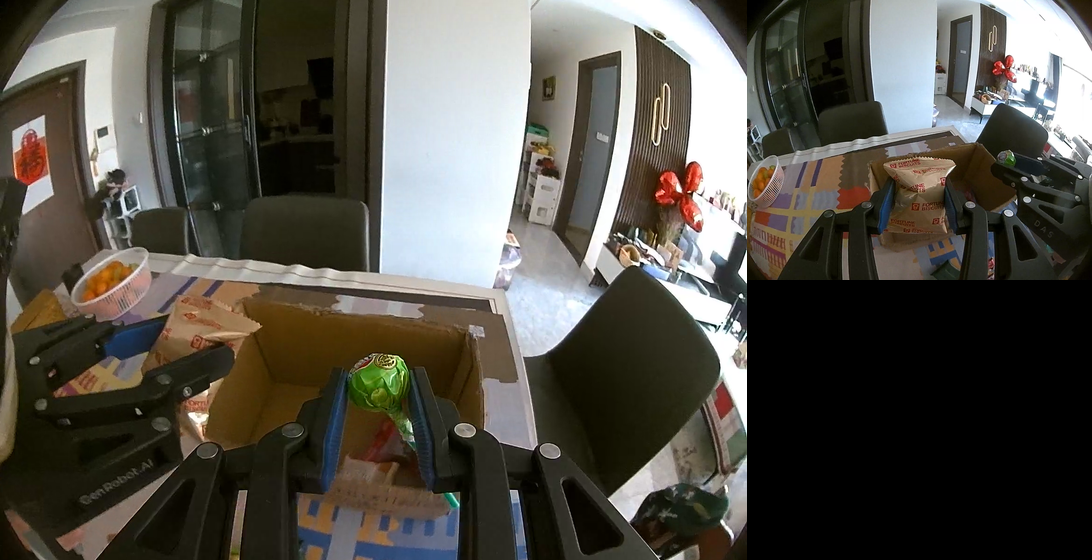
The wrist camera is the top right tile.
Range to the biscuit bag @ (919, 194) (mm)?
Approximately 99 millimetres
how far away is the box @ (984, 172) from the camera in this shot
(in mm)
Approximately 266 millimetres
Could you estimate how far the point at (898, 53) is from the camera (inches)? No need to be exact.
Approximately 37 inches
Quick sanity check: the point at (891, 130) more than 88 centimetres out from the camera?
Yes
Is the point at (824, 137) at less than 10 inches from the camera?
No
